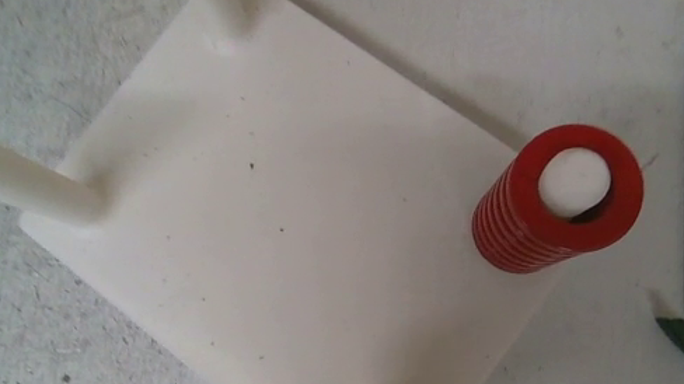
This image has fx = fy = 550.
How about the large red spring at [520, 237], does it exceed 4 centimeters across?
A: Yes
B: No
B
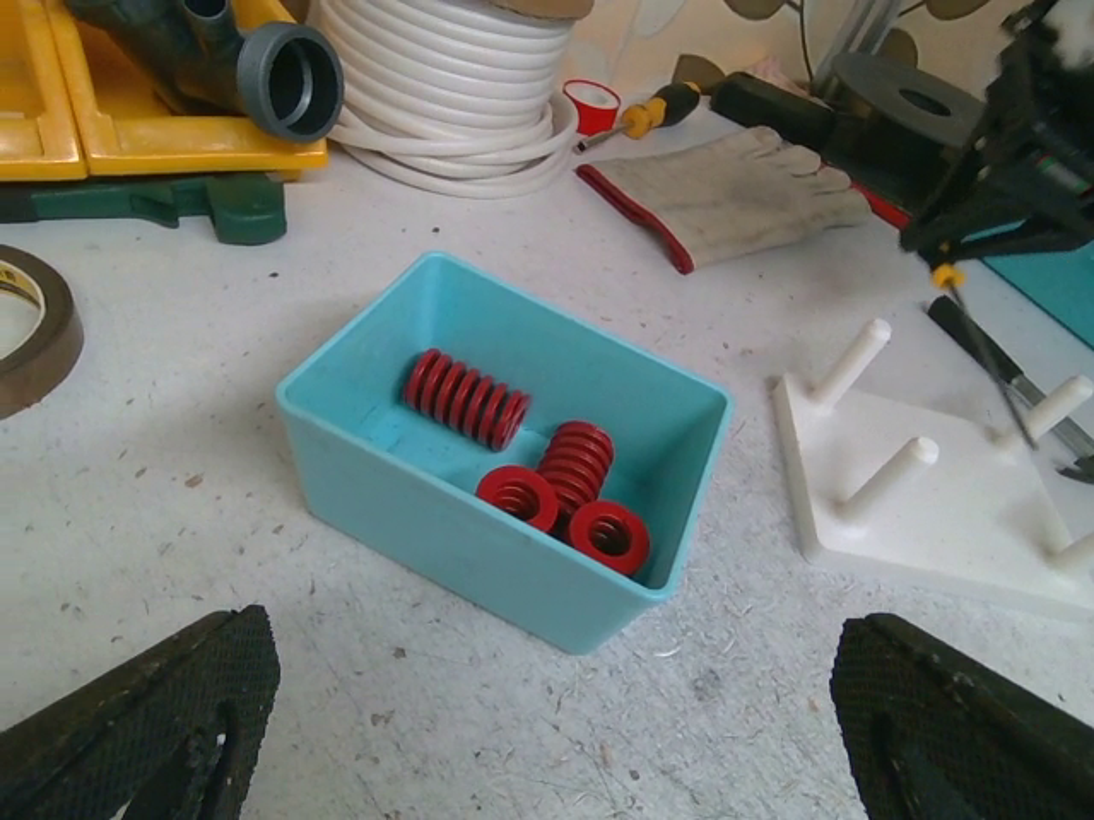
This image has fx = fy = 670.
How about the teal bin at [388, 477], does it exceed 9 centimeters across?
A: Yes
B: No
A
